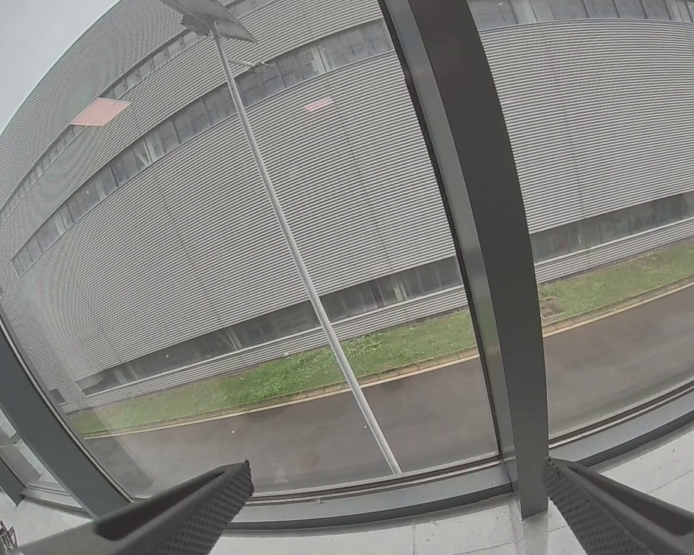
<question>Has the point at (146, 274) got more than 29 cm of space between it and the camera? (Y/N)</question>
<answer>Y</answer>
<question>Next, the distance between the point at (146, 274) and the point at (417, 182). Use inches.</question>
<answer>About 23.2 in apart.</answer>
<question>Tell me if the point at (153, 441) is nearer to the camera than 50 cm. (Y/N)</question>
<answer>N</answer>
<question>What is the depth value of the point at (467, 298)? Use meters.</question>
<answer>It's roughly 0.544 m from the lens.</answer>
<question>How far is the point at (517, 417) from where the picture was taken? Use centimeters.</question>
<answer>Its depth is about 42.3 cm.</answer>
